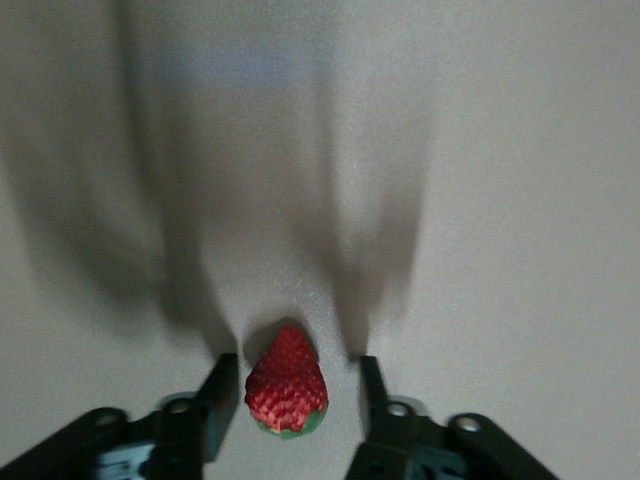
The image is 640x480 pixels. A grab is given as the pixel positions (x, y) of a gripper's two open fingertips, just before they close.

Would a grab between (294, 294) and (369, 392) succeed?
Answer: No

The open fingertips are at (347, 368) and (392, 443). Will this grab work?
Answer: No

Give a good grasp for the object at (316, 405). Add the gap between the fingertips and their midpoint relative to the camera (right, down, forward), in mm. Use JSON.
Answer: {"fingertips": [[219, 375], [349, 371]], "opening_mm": 51, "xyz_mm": [-15, 51, 151]}

